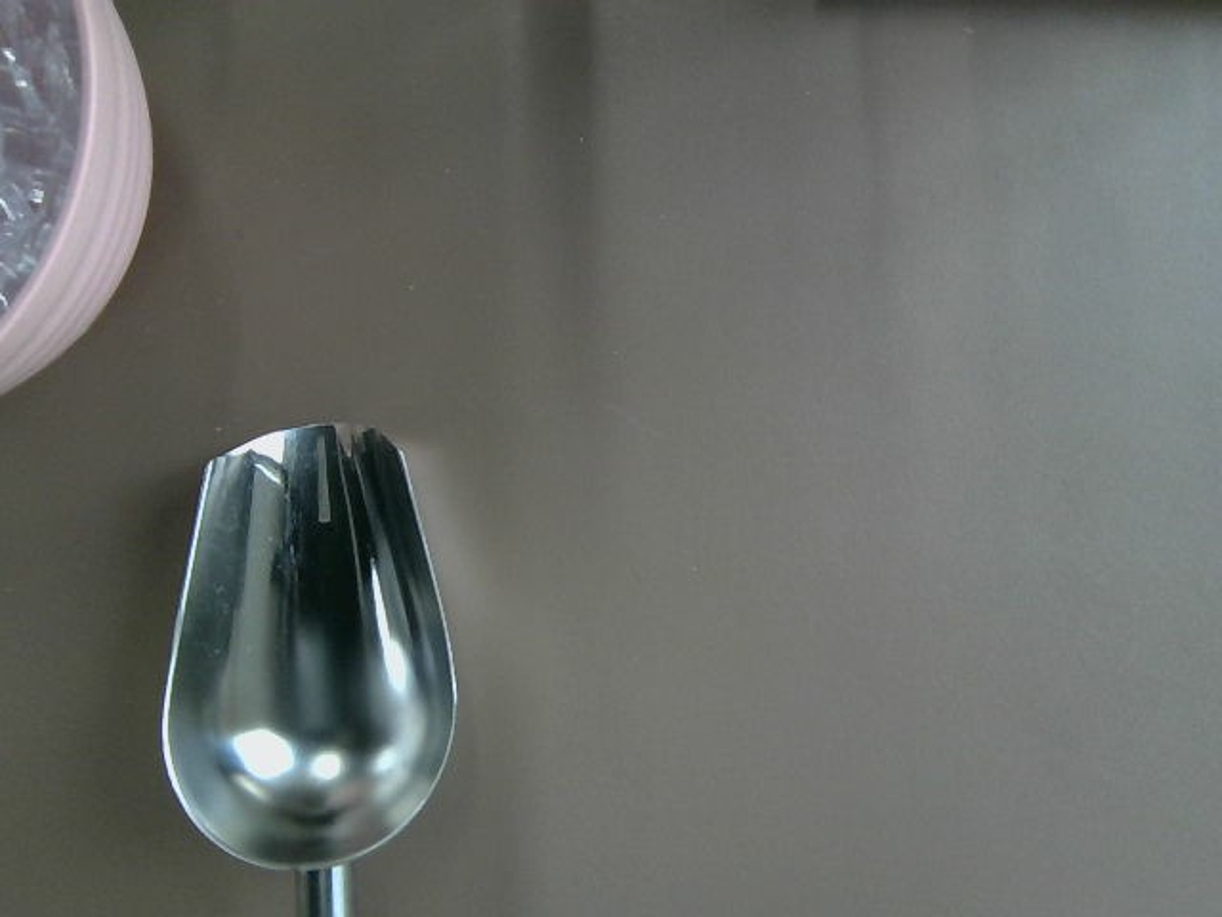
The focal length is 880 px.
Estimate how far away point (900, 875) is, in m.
0.324
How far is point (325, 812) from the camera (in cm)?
29.7
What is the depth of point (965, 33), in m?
0.322
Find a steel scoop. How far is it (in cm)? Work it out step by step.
Position in the image: (310, 652)
Edge pixels: (168, 671), (453, 671)
Size in the image = 453 − 168 = 285 px
Physical size ≈ 9.5 cm
Distance = focal length × physical size ÷ size in the image = 880 × 9.5 ÷ 285 = 29.3 cm
